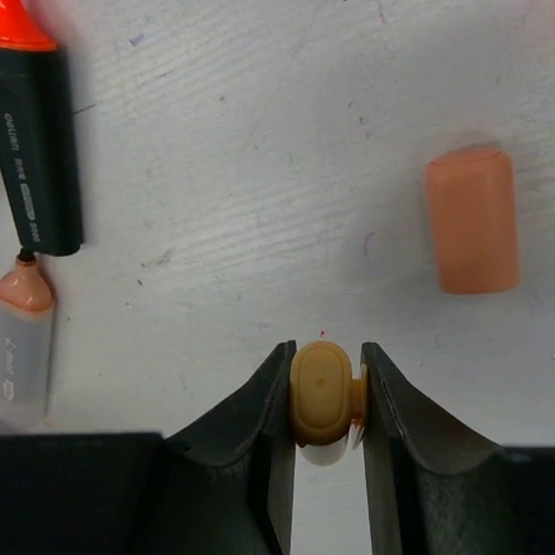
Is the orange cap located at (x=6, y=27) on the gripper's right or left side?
left
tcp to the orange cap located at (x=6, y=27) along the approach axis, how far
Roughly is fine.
0.07 m
